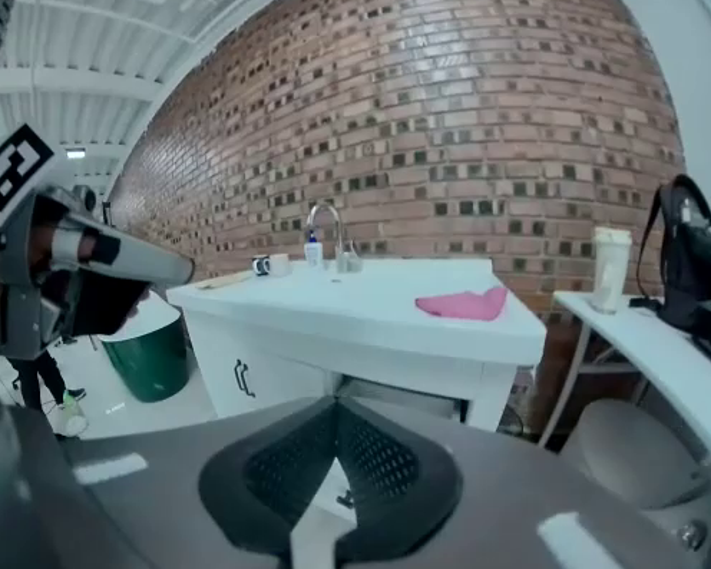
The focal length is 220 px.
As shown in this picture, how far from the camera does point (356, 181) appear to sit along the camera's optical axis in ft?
2.504

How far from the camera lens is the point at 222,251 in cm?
116.2

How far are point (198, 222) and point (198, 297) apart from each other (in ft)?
3.411

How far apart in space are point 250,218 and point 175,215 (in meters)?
0.937

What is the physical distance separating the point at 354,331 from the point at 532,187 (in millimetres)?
709

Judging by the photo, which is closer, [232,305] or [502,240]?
[232,305]

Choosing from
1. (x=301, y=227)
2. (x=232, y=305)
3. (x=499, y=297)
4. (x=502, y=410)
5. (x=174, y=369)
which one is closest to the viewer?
(x=502, y=410)

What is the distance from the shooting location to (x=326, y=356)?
39.9 cm

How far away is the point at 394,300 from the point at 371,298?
52 mm

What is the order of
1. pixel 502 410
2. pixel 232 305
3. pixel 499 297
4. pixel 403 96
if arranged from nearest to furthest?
pixel 502 410
pixel 499 297
pixel 232 305
pixel 403 96

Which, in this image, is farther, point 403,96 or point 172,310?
point 172,310

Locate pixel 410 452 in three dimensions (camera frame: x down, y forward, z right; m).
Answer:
(0.055, 0.060, 0.019)

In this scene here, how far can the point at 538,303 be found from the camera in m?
0.613

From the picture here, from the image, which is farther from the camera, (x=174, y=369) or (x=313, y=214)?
(x=174, y=369)

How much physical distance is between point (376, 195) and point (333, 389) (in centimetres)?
64.2

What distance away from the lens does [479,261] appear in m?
0.655

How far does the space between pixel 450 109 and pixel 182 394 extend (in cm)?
200.3

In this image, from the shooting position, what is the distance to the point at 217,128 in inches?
38.33

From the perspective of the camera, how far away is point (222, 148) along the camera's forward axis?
987 millimetres

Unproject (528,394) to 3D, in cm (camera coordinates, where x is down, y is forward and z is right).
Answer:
(41.7, 65.5, 66.5)

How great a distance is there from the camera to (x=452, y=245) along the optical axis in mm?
691

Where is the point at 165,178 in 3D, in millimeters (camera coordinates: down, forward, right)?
(-896, 1313, -1565)

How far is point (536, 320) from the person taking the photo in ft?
0.855
